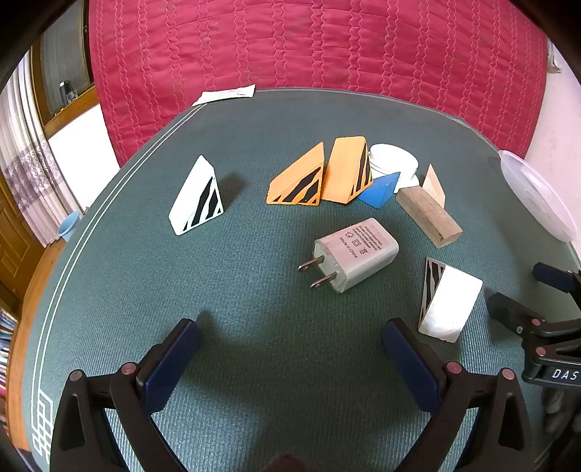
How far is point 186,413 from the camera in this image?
0.270 feet

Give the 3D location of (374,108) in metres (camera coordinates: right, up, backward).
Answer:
(0.166, 0.300, -0.362)

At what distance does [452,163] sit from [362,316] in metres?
0.275

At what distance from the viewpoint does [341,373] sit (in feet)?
0.320

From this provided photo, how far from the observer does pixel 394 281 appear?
0.129 metres

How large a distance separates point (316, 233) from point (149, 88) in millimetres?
726

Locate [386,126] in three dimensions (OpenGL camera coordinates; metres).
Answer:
(0.152, 0.209, -0.295)

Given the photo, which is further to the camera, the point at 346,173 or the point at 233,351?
the point at 346,173

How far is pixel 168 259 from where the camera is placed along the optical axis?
14.0 centimetres

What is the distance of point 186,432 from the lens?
0.249ft

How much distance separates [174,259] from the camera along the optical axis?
0.461ft

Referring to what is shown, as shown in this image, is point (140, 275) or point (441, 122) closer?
point (140, 275)

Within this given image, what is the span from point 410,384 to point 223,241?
13.9 cm

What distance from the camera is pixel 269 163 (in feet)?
0.693

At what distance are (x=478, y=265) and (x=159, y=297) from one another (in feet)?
0.766

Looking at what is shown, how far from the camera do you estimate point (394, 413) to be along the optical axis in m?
0.082

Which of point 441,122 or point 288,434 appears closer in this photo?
point 288,434

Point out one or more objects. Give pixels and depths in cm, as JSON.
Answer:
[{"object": "white round lid", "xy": [394, 160], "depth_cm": 17.9}, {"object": "blue block", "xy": [380, 191], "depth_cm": 15.6}, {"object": "wooden block", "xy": [429, 216], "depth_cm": 14.6}, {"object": "white striped wedge", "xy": [198, 196], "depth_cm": 14.2}, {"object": "phone charger", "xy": [354, 254], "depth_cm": 11.5}]
